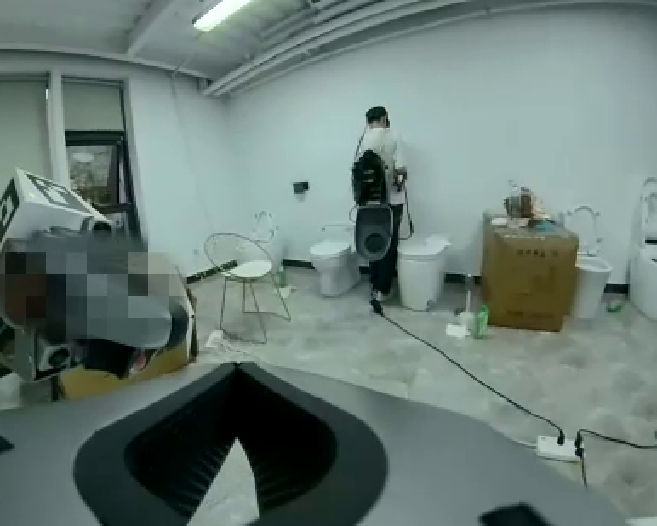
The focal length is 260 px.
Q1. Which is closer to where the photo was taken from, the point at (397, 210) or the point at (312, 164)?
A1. the point at (397, 210)

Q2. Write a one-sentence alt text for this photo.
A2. A person wearing a backpack device stands by a white wall in a room with several toilets and a cardboard box.

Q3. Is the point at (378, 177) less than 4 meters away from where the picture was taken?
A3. yep

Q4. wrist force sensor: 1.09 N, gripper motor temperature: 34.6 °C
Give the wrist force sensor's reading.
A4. 1.09 N

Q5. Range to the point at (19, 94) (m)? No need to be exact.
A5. roughly 0.9 meters

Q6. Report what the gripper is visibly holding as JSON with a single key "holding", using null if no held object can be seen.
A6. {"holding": null}

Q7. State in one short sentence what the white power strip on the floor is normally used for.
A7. It is used to supply electricity to several plugged-in devices from one outlet.

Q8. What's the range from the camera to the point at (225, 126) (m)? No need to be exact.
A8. roughly 3.2 meters

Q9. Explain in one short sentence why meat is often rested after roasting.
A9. Resting lets the meat hold on to more of its juices when it is sliced.

